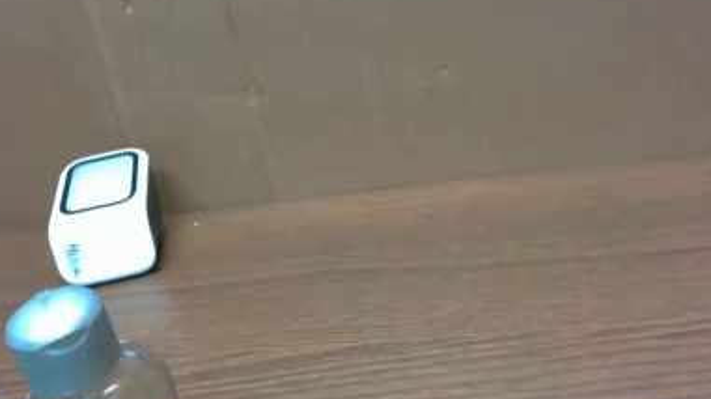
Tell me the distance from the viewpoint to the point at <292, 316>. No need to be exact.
Approximately 18 inches.

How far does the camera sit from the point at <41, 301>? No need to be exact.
Approximately 8 inches.

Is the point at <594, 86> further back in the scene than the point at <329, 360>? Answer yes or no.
Yes.

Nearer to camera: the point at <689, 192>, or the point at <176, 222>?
The point at <689, 192>.

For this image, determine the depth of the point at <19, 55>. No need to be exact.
Approximately 24 inches.

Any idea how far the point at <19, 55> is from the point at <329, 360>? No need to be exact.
Approximately 19 inches.

